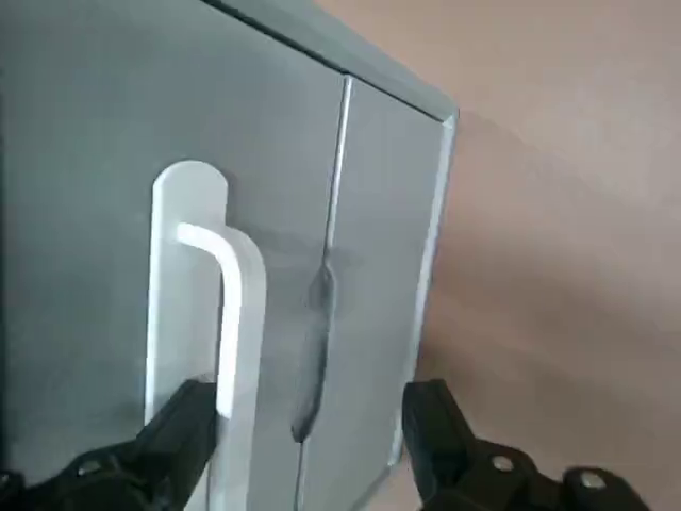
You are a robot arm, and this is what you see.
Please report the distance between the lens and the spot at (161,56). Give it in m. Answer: 0.128 meters.
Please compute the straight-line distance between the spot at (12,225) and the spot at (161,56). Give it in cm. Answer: 6.6 centimeters.
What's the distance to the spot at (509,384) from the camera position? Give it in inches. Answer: 13.5 inches.
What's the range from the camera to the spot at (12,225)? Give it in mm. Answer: 104 millimeters.
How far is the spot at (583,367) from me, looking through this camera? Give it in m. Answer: 0.312 meters.
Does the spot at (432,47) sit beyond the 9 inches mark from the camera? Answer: Yes.
